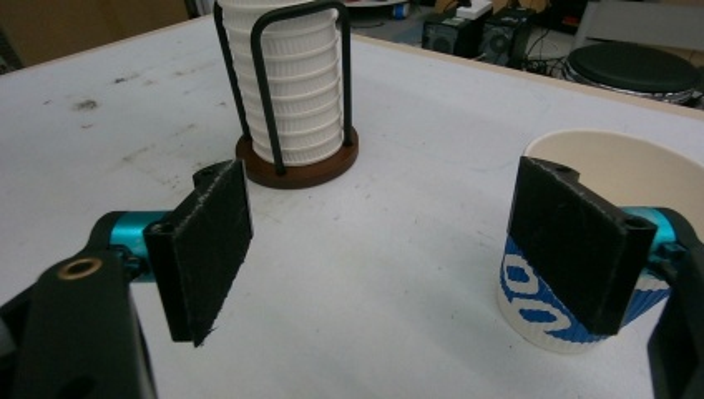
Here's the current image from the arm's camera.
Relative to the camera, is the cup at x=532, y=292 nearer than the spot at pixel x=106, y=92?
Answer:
Yes
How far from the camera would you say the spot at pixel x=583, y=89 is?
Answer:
~40.0 centimeters
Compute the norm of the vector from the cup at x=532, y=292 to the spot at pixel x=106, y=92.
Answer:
~49.0 centimeters
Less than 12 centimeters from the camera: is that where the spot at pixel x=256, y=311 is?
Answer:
No
